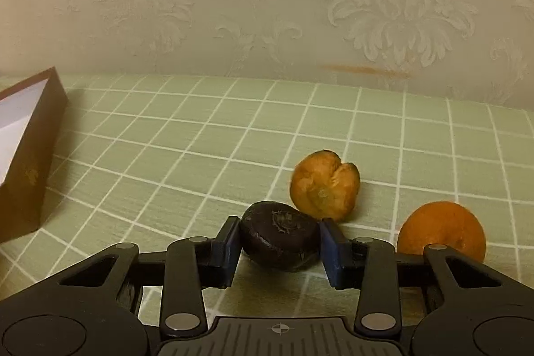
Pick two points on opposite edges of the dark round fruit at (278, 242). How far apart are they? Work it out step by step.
Actual size: about 2.8 cm
Endpoints: (273, 268), (286, 204)
Size in the image = sqrt((286 - 273)^2 + (268 - 204)^2) = 65 px
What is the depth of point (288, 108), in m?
0.270
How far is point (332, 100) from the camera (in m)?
0.271
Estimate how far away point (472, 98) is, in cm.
27.5
